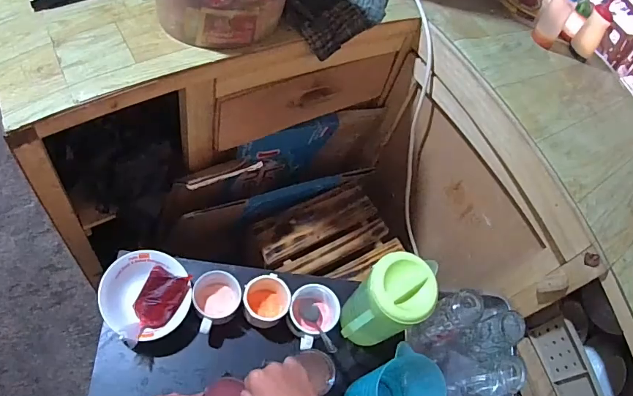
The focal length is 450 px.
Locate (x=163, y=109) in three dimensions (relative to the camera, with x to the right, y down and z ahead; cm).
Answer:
(-25.8, -15.6, 74.0)

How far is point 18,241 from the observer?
4.585ft

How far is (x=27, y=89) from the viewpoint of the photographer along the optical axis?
563 mm

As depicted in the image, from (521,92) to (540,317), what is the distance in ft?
1.52

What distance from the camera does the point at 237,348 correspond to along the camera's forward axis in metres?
0.74

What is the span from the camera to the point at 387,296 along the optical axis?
63.1cm

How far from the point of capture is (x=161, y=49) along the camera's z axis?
65.7 cm

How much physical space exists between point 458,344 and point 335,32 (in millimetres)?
620

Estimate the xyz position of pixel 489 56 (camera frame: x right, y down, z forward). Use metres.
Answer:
(0.351, -0.275, 0.812)

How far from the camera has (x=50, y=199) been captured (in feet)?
2.21

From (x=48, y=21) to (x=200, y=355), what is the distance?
0.65 meters

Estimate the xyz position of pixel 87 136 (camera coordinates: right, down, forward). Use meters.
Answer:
(-0.399, -0.116, 0.722)

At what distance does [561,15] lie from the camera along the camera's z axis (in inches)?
33.40

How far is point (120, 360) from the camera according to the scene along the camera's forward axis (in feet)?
2.21

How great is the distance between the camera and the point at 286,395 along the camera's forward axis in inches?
19.75
